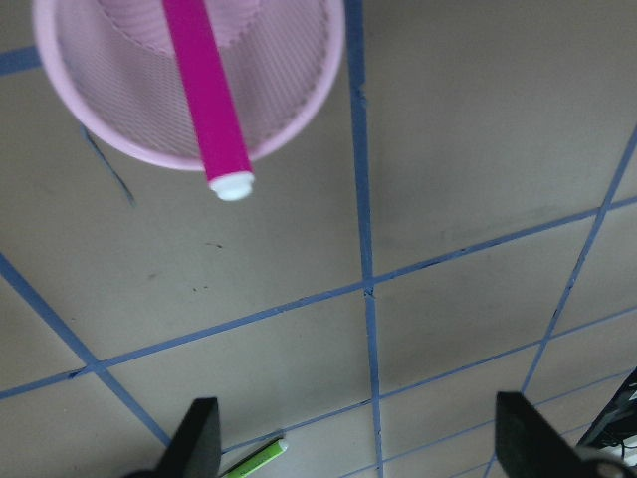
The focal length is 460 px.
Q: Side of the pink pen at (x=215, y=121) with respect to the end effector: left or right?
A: left
